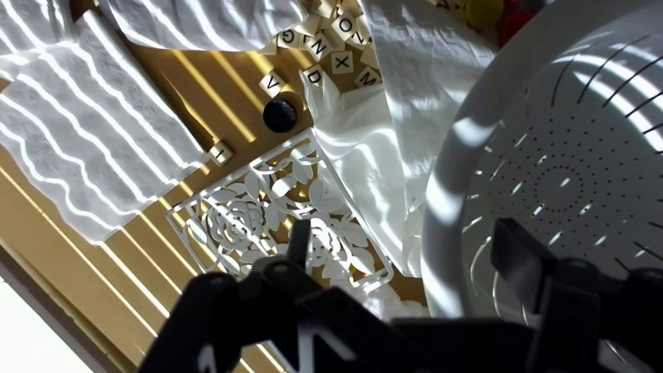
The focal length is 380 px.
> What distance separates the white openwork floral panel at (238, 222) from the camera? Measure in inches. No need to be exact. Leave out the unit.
14
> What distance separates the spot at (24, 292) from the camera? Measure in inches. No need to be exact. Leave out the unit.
16
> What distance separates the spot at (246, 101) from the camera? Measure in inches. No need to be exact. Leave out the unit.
14
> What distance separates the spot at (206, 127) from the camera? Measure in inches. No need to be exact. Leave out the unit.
14
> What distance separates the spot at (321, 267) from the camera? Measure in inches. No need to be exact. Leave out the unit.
14
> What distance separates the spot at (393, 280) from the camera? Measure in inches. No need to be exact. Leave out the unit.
14
